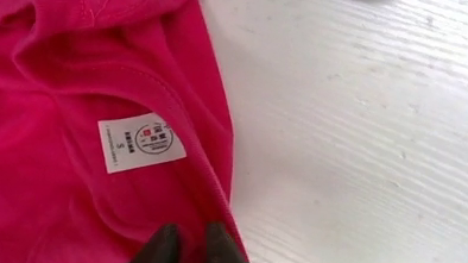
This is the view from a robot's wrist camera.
Input: Roughly how far is the label at <139, 142> from the red fabric at <7, 17> in the actual scene in centimeters? Number only.
Output: 9.5
Input: Find the distance between the red fabric and the camera. [centimeters] Number only.
Output: 23.4
Input: how long is the label
[centimeters] Number only.
Output: 3.5
Input: Any idea how wide the label is in centimeters? Number only.
Output: 2.5
